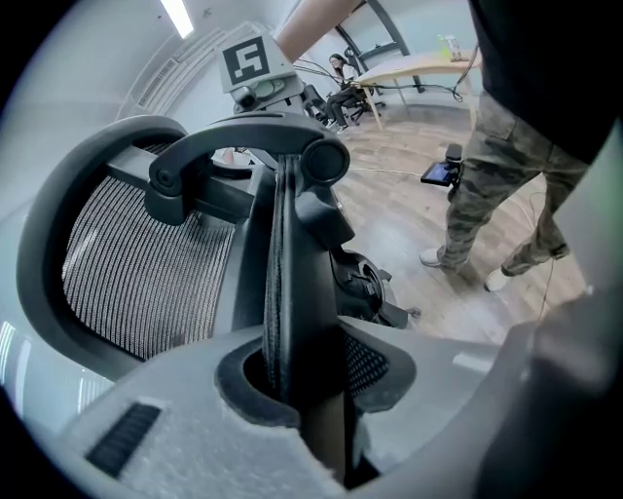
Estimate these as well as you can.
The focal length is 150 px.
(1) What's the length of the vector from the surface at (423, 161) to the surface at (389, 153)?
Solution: I get 42.6 cm.
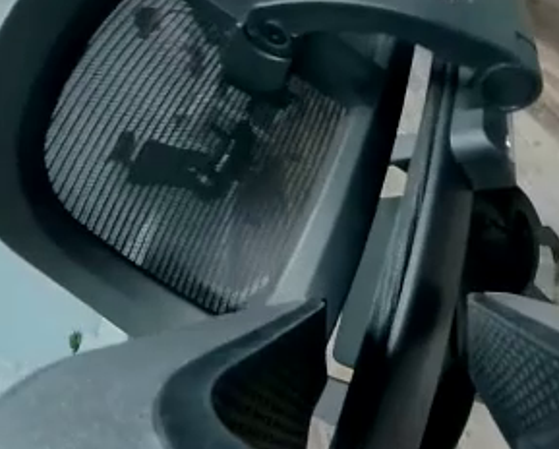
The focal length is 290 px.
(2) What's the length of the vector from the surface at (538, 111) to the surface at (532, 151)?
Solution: I get 23.1 cm.
